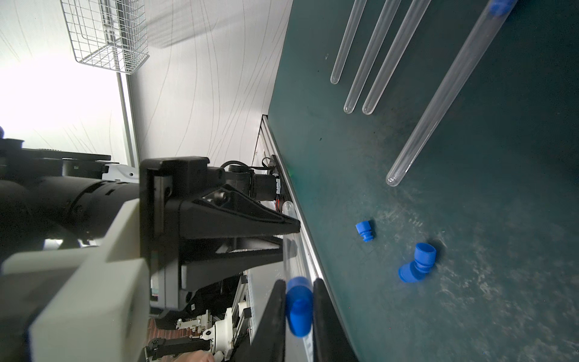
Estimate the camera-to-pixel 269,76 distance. 62.7 centimetres.
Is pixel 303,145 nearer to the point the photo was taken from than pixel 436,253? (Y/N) N.
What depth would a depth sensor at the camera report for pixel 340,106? 31.1 centimetres.
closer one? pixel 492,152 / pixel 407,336 Pixel 492,152.
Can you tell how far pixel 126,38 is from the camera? 47.4 centimetres.
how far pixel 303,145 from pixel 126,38 48.3 centimetres.
